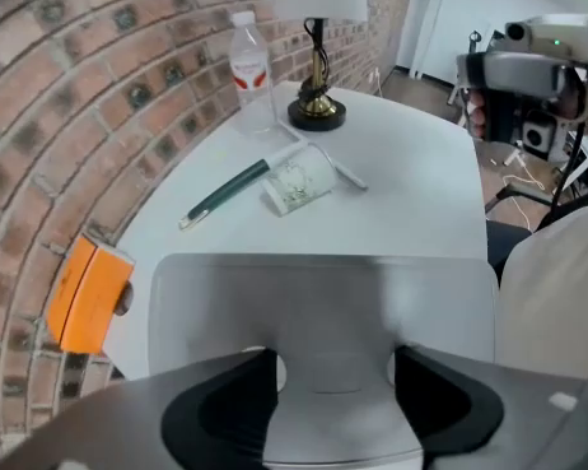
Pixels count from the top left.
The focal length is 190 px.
What distance separates the point at column 434, row 178 from the camera?
a) 0.296 m
b) 0.194 m
-> a
What distance separates the point at column 237, row 204 from the camera?
a) 0.065 m
b) 0.312 m
c) 0.681 m
d) 0.143 m
-> b
What distance separates the point at column 236, row 241 from the camera?
a) 0.166 m
b) 0.279 m
-> b
What distance separates the point at column 442, row 103 from the camera?
a) 2.690 m
b) 1.789 m
-> b
What distance separates the point at column 248, row 156 from the camera?
a) 0.113 m
b) 0.168 m
c) 0.373 m
d) 0.251 m
-> c
